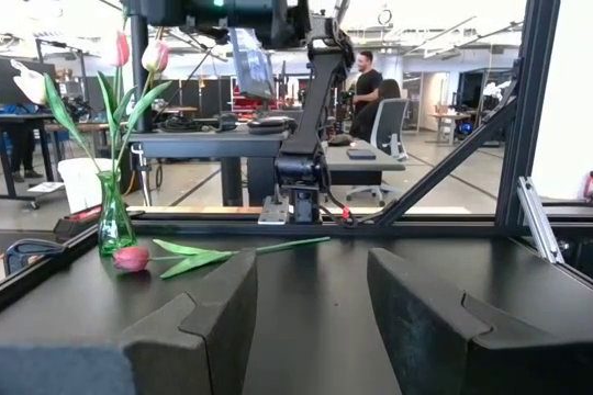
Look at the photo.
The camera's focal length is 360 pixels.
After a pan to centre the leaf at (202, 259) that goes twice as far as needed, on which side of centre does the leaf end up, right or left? right
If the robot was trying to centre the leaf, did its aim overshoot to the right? yes
